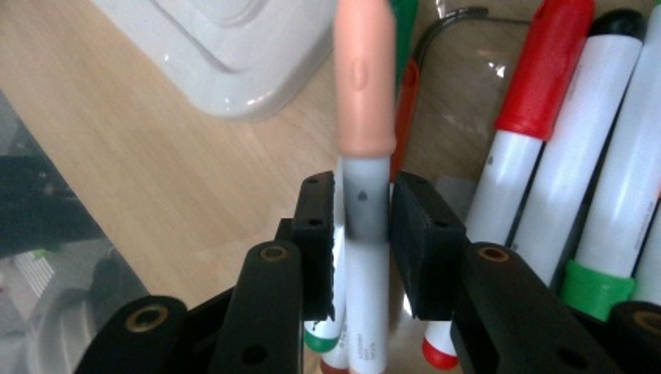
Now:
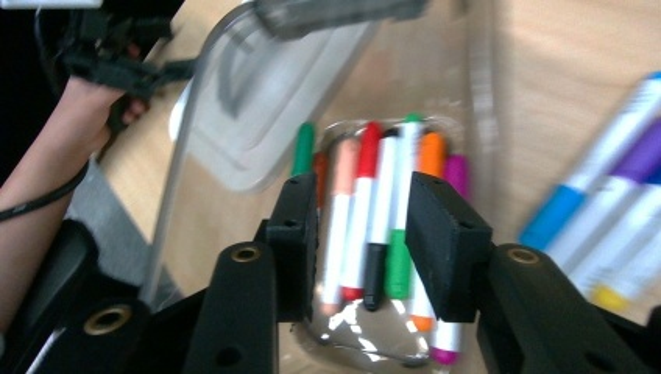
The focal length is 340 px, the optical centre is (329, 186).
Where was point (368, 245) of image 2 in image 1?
hidden
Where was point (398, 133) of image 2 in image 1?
[643, 30]
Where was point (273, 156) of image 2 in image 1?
[291, 49]
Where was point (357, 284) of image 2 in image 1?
hidden
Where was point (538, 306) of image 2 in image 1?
on the gripper
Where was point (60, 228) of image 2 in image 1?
out of view
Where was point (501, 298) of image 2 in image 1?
on the gripper
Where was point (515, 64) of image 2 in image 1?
out of view
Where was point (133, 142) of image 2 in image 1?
out of view
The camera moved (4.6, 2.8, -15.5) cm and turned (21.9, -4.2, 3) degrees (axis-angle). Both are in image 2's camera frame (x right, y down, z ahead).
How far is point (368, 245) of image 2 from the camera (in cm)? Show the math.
In image 1: hidden, so can't triangulate
Depth ≈ 24.4 cm
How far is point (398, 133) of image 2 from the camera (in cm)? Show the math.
In image 1: (643, 30)
Lens distortion: small
Corrected for the turn = (643, 30) rotated by (-21.9, 4.2, -3) degrees = (651, 149)
Disparity in x = 651 - 398 = 253 px
Pixels from centre = 651 - 329 = 322 px
Depth = (focal length × move right - pixels from centre × move ahead) / disparity = (340 × 4.6 - 322 × (-15.5)) / 253 = (1564 - (-4991)) / 253 = 6555 / 253 = 25.9 cm
